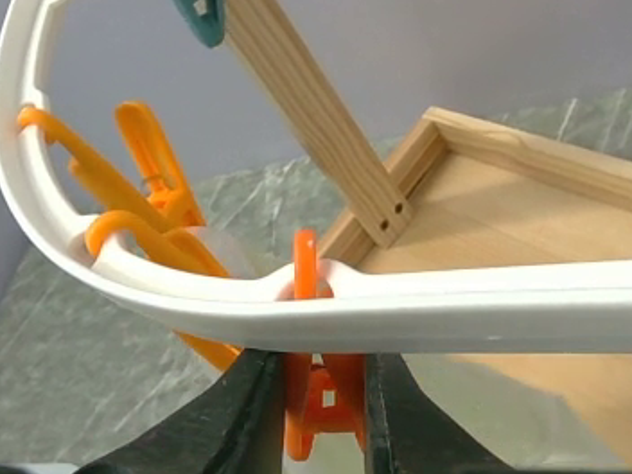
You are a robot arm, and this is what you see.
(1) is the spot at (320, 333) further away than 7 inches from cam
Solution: no
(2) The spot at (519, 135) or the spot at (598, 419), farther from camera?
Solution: spot at (519, 135)
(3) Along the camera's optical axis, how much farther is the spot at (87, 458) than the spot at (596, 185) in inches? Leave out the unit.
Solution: 6.3
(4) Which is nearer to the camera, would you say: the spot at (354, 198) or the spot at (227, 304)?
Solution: spot at (227, 304)
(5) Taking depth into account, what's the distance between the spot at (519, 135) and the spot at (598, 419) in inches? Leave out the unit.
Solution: 10.1
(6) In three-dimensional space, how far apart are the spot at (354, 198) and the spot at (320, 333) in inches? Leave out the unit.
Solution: 20.9
